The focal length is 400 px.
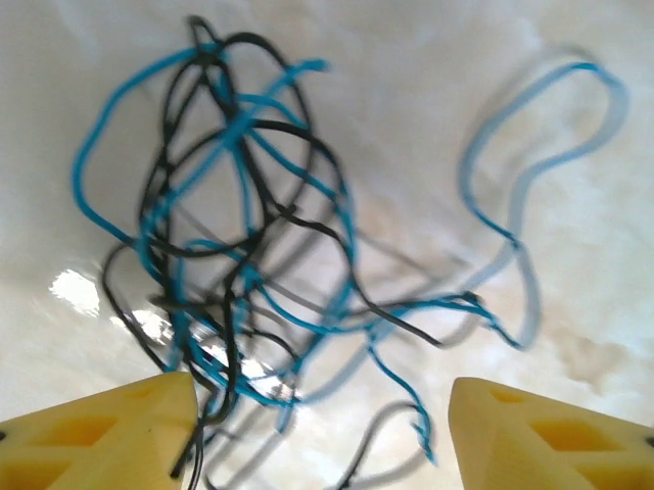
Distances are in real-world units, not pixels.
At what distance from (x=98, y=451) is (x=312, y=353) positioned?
0.084m

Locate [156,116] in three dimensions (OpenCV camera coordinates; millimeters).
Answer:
(-40, -32, 99)

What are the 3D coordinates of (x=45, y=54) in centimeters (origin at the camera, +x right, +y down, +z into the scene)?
(-6.1, -4.3, 8.8)

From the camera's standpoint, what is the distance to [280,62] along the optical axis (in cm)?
10.3

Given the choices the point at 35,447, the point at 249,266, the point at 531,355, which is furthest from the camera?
the point at 531,355

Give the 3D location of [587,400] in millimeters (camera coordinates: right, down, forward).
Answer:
(136, 78, 202)

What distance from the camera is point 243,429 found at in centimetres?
14.1

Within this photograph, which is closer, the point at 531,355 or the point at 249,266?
the point at 249,266

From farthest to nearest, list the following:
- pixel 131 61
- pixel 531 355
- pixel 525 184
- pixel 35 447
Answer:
1. pixel 531 355
2. pixel 525 184
3. pixel 131 61
4. pixel 35 447

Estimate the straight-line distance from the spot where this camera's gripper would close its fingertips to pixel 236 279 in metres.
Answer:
0.043

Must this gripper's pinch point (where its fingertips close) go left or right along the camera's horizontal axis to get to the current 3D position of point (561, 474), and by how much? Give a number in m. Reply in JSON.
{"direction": "right", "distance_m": 0.033}

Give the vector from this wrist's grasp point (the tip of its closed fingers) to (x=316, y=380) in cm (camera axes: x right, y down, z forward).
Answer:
(-0.2, 1.3, 4.9)

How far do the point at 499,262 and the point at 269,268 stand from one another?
0.287 ft

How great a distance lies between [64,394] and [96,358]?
15 millimetres

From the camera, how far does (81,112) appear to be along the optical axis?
0.093 m

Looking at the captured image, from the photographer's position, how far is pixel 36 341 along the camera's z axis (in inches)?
4.27

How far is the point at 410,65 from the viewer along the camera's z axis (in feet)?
0.373

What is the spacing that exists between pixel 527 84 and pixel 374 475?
0.162 metres

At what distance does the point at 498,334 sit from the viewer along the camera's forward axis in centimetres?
16.4

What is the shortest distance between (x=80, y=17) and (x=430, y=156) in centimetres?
9.8

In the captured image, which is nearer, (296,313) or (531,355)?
(296,313)

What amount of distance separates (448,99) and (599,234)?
94 millimetres

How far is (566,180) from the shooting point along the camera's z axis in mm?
146

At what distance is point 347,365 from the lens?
0.476ft

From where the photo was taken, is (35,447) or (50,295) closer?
(35,447)

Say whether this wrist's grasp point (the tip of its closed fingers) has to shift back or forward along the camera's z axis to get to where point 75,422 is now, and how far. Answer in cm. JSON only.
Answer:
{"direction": "back", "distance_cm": 2.2}

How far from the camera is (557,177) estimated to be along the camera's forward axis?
0.145 meters
